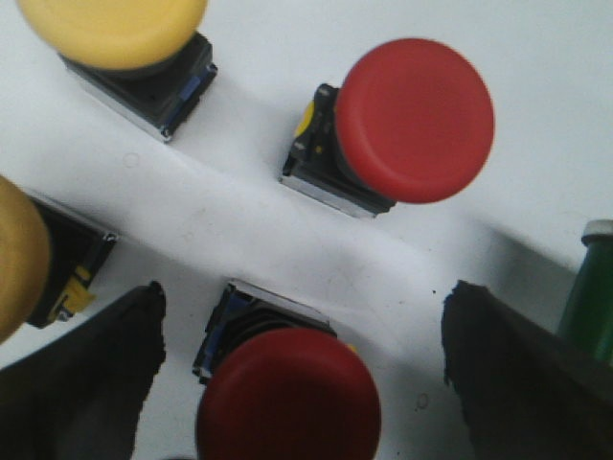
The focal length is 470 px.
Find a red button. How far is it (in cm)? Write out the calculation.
Position in the image: (416, 110)
Endpoints: (414, 38), (414, 202)
Size in the image = 202 - 38 = 164 px
True size ≈ 3.8 cm
Distance from the camera = focal length · true size / size in the image = 470 · 3.8 / 164 = 10.9 cm
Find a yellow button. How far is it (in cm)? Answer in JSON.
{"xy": [102, 34], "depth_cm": 9.3}
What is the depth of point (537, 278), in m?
0.20
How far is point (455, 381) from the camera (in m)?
0.11
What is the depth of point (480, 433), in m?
0.10
